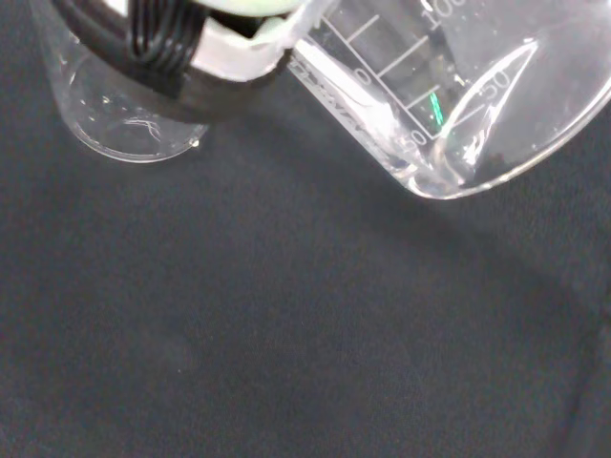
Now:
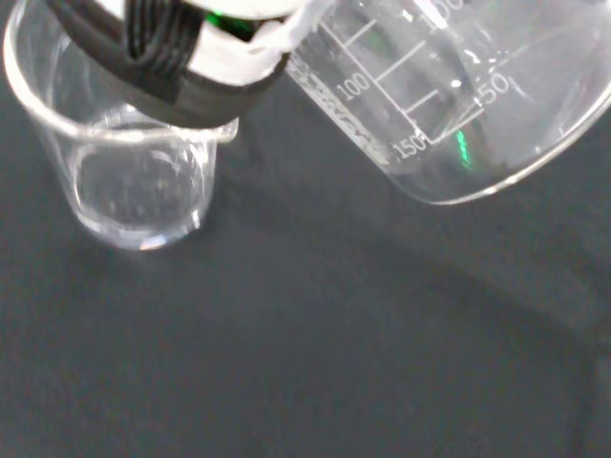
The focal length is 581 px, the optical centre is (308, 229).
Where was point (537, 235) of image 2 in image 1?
[550, 195]
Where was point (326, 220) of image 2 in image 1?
[333, 156]
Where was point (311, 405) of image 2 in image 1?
[304, 343]
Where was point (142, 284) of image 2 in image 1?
[132, 200]
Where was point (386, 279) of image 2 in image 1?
[391, 222]
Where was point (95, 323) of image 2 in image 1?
[78, 235]
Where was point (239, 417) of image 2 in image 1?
[226, 348]
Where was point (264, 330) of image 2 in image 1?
[260, 262]
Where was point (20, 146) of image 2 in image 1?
[9, 38]
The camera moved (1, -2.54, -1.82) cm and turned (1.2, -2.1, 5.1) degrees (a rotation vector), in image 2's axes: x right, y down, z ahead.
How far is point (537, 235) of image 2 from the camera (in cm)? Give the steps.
In image 1: (550, 195)
Lens distortion: small
Corrected for the turn = (550, 195) rotated by (-1.2, 2.1, -5.1) degrees = (571, 184)
Parallax in y = 184 - 235 = -51 px
Pixels from centre = 184 - 229 = -45 px
Depth = (focal length × move down - pixels from centre × move ahead) / parallax = (581 × (-2.54) - (-45) × (-1.82)) / (-51) = (-1475.74 - 81.9) / (-51) = -1557.64 / (-51) = 30.5 cm
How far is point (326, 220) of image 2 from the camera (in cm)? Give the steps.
In image 1: (333, 156)
Lens distortion: small
Corrected for the turn = (333, 156) rotated by (-1.2, 2.1, -5.1) degrees = (348, 165)
Parallax in y = 165 - 220 = -55 px
Pixels from centre = 165 - 229 = -64 px
Depth = (focal length × move down - pixels from centre × move ahead) / parallax = (581 × (-2.54) - (-64) × (-1.82)) / (-55) = (-1475.74 - 116.48) / (-55) = -1592.22 / (-55) = 28.9 cm
